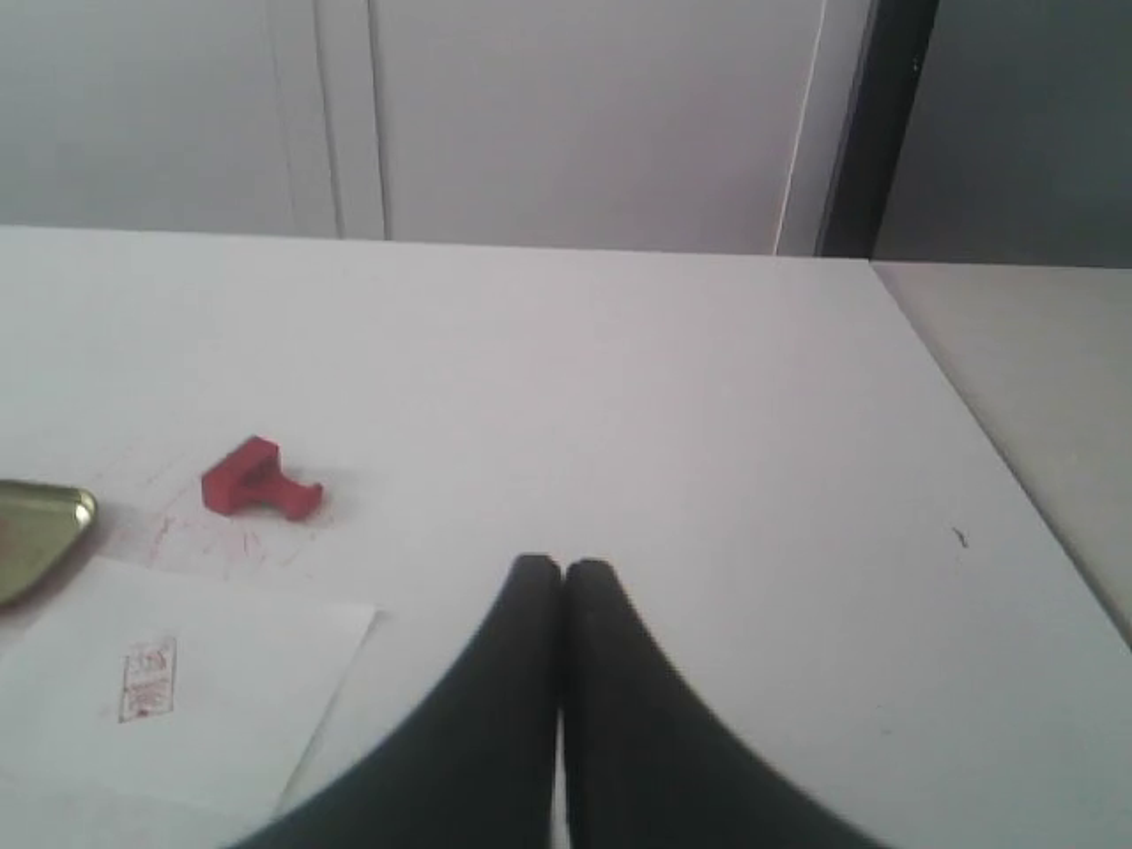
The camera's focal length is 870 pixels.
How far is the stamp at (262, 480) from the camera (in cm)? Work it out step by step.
Actual size ≈ 3.7 cm
Opposite edges: (261, 507), (266, 439)
Size in pixels = √((266 − 261)² + (507 − 439)²) = 68 px
Depth = focal length × actual size / size in pixels = 870 × 3.7 / 68 = 47.3 cm
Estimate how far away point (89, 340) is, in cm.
62.0
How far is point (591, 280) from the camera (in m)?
0.698
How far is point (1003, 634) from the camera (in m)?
0.395
